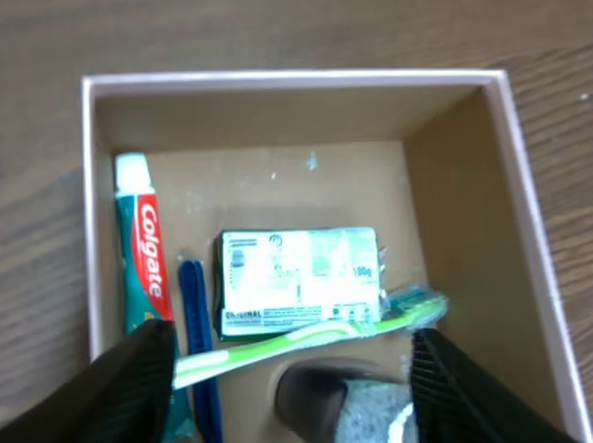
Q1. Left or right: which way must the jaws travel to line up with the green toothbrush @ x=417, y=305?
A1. Right

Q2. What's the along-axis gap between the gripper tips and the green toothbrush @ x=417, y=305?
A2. 0.145m

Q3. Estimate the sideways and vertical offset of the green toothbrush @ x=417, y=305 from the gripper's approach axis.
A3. 0.072m to the right; 0.116m down

